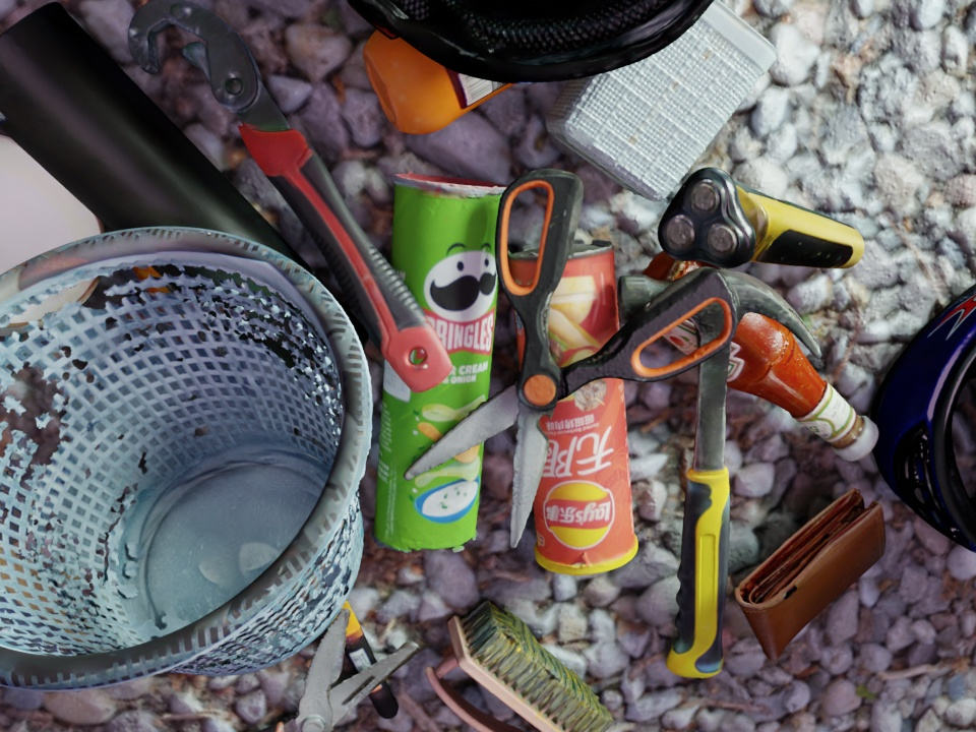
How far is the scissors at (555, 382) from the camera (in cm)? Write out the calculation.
Edge pixels: (582, 193), (405, 473)
Physical size across the line of sight ≈ 19.6 cm
Apparent size = √((582 − 405)² + (473 − 193)²) = 331 px
Focal length ≈ 930 px
Depth = focal length × physical size / apparent size = 930 × 19.6 / 331 = 55.1 cm
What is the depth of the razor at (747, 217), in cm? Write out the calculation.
Edge pixels: (677, 191), (852, 267)
Physical size across the line of sight ≈ 12.3 cm
Apparent size = √((852 − 677)² + (267 − 191)²) = 191 px
Depth = focal length × physical size / apparent size = 930 × 12.3 / 191 = 59.9 cm
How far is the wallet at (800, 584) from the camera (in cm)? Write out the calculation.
Edge pixels: (751, 628), (879, 504)
Physical size across the line of sight ≈ 13.1 cm
Apparent size = √((879 − 751)² + (628 − 504)²) = 178 px
Depth = focal length × physical size / apparent size = 930 × 13.1 / 178 = 68.4 cm
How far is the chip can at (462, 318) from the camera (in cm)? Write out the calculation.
Edge pixels: (451, 178), (426, 549)
Physical size across the line of sight ≈ 23.6 cm
Apparent size = √((451 − 426)² + (549 − 178)²) = 372 px
Depth = focal length × physical size / apparent size = 930 × 23.6 / 372 = 59.0 cm
